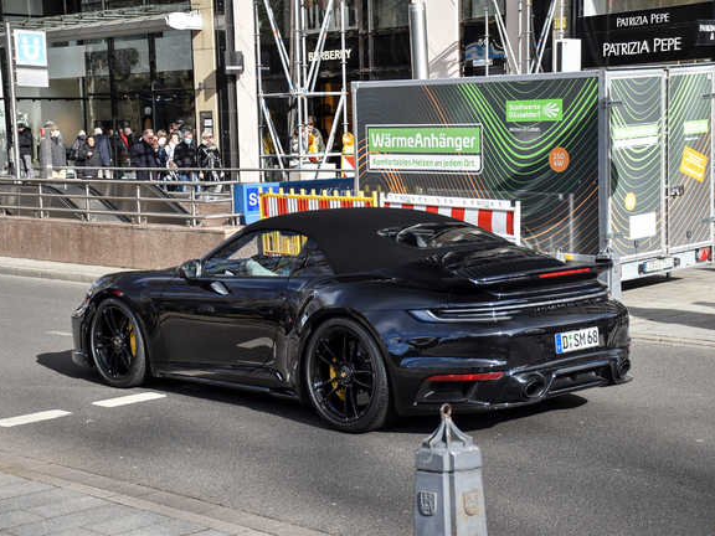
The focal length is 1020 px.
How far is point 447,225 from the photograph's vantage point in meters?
7.30

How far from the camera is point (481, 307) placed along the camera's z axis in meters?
5.98

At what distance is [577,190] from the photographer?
11316mm

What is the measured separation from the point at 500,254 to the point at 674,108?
6.25 meters

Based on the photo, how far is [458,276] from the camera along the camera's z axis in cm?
605

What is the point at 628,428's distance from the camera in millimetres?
6429

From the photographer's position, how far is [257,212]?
15.5 m

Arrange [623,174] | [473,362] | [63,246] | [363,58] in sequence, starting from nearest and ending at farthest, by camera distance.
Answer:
[473,362]
[623,174]
[63,246]
[363,58]

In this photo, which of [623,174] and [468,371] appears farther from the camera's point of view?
[623,174]

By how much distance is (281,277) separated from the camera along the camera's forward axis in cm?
690

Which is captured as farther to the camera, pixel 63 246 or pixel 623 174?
pixel 63 246

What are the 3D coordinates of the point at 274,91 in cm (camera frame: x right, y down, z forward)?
(-250, -535, 3091)

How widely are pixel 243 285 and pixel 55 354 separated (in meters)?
3.44

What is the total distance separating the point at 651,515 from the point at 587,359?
1521 millimetres

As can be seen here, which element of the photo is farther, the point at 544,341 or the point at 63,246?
the point at 63,246

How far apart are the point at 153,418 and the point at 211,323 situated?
0.78m

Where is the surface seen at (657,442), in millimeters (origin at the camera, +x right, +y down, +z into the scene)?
(1785, 1038, 6110)

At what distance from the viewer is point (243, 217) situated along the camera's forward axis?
15459 mm

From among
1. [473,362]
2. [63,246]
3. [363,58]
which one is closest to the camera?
[473,362]

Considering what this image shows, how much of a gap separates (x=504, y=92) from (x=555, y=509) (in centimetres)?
752

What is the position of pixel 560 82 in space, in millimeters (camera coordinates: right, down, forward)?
(2232, -2041, 11275)

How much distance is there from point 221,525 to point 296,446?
1681 millimetres

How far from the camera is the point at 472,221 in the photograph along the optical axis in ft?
38.0
